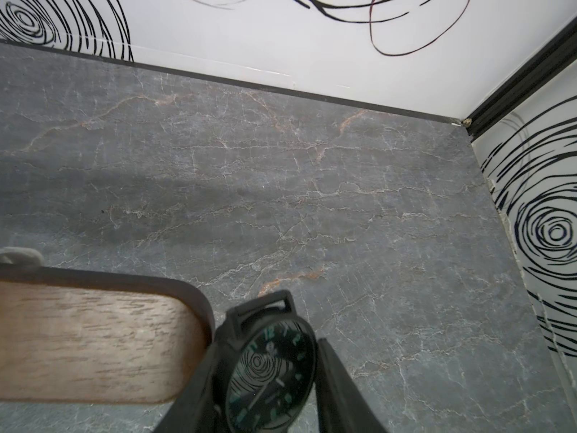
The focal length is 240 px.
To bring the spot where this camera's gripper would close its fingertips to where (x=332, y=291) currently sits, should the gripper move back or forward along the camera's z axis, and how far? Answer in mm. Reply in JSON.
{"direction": "forward", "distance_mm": 185}

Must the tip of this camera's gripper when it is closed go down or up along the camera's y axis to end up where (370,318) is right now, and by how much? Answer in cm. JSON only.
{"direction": "down", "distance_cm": 5.5}

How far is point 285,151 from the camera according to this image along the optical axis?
0.347 meters

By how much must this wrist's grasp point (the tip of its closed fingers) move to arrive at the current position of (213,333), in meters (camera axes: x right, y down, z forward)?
(-0.026, -0.002, 0.009)

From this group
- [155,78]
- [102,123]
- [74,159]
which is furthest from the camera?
[155,78]

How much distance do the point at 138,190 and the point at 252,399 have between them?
271mm

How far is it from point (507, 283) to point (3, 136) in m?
0.651

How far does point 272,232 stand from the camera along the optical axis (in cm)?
29.2

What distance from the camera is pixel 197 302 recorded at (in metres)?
0.103

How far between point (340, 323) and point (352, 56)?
36.3 cm

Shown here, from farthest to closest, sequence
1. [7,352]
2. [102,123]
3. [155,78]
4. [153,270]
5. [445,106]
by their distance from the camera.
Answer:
[445,106] > [155,78] > [102,123] > [153,270] > [7,352]

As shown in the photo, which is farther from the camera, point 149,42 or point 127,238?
point 149,42

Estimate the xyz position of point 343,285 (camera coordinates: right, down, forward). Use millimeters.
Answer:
(62, 75, 285)

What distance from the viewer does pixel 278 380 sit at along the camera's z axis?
8.2 centimetres

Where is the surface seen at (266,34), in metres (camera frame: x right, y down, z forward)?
(-0.034, -0.251, 0.357)

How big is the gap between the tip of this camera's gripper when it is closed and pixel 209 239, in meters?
0.196

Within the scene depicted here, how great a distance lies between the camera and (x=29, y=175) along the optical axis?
0.823 feet

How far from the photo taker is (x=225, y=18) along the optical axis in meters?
0.337

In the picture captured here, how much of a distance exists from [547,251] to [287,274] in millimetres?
381

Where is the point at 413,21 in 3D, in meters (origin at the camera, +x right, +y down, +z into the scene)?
(0.170, -0.251, 0.350)

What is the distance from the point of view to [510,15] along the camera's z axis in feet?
1.144

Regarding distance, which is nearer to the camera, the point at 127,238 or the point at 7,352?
the point at 7,352

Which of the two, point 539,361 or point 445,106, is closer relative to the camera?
point 539,361

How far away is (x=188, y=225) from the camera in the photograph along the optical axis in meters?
0.271

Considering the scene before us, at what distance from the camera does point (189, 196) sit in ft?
0.938

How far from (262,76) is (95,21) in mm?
255

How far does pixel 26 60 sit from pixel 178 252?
355 mm
